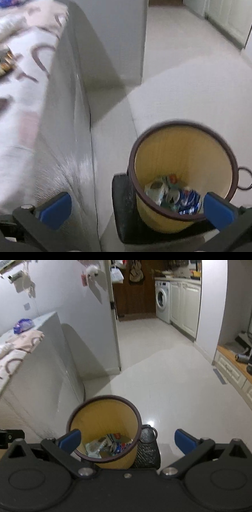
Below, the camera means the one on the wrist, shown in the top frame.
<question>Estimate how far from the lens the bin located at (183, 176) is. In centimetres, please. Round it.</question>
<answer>Around 66cm.</answer>
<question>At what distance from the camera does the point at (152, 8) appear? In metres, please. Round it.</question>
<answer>It's 2.53m away.</answer>
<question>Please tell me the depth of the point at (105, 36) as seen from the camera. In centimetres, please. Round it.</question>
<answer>I'd estimate 112cm.</answer>
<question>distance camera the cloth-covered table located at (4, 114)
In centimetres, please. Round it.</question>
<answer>I'd estimate 20cm.</answer>
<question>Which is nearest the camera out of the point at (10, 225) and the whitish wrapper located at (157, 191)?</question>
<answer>Going with the point at (10, 225).</answer>
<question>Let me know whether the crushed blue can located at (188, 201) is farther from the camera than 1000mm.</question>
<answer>No</answer>
